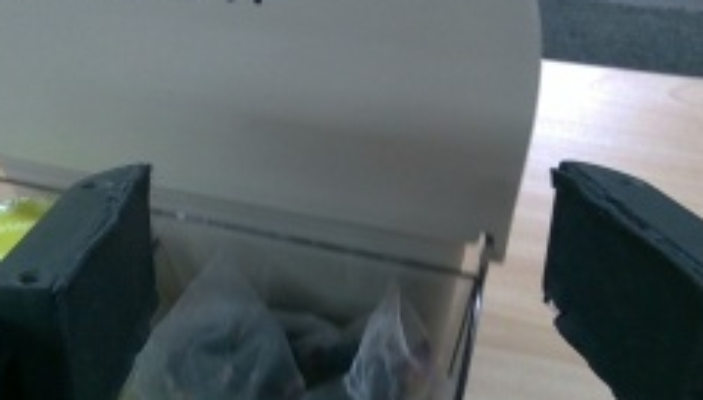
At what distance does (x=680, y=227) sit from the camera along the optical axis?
8.0 cm

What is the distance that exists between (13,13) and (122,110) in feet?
0.104

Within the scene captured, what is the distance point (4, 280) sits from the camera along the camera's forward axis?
6.5cm

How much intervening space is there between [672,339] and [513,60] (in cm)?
5.9

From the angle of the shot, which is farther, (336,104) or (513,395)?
(513,395)

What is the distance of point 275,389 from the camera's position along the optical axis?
6.61 inches

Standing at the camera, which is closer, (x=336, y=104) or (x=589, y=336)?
(x=589, y=336)

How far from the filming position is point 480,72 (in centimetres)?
12.0

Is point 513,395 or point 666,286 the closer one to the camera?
point 666,286

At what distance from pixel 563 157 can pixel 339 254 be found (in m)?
0.204

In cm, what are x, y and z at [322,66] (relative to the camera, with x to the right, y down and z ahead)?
(-0.6, -2.7, 12.6)

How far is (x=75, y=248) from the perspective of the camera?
7.3 cm

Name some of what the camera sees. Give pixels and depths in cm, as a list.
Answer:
- raised white lid (192, 4): 12.3 cm

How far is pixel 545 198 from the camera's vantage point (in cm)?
31.5

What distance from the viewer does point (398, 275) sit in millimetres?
164

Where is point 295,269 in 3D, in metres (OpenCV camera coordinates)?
(-0.015, 0.018, 0.173)

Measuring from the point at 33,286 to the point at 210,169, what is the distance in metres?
0.091

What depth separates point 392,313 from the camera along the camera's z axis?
0.165 metres
